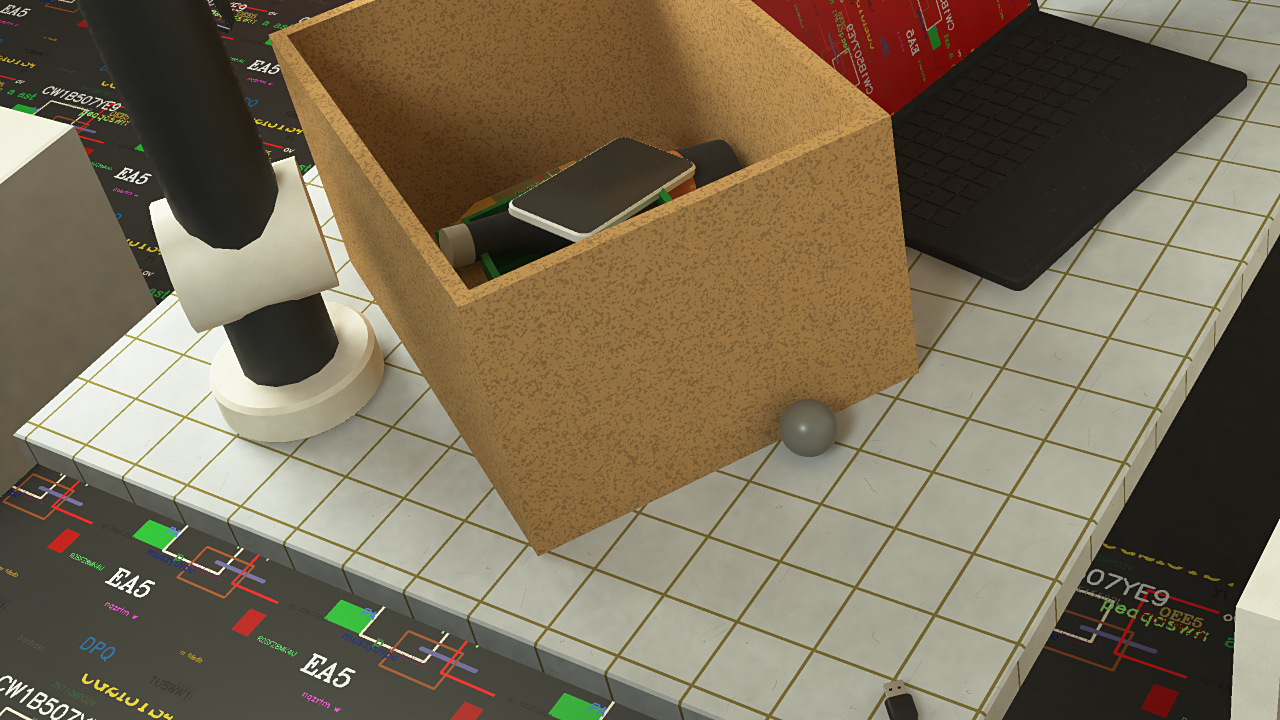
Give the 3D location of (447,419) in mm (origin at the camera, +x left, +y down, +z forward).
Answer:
(142, 44, 1353)

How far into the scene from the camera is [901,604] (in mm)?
1145

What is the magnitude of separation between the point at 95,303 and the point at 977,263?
5.427 feet

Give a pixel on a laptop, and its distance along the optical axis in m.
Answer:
[1010, 118], 1.484 m

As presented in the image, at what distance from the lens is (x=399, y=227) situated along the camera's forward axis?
117.4 cm

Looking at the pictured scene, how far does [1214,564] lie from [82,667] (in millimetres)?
1385

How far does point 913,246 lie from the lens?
4.586 ft

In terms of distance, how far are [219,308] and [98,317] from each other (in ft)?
4.768

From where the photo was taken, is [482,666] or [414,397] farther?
[482,666]

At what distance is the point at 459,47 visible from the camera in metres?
1.445

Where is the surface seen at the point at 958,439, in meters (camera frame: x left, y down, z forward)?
(-0.215, 0.054, 1.243)

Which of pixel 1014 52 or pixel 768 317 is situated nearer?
pixel 768 317

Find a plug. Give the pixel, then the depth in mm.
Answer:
(899, 702), 1079 mm

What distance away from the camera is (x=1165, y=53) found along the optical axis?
4.967ft

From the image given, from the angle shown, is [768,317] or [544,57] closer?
[768,317]

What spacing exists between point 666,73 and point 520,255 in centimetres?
20.9

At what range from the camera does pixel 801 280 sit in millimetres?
1200

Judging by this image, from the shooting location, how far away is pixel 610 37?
1502 mm

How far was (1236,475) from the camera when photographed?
6.491 feet
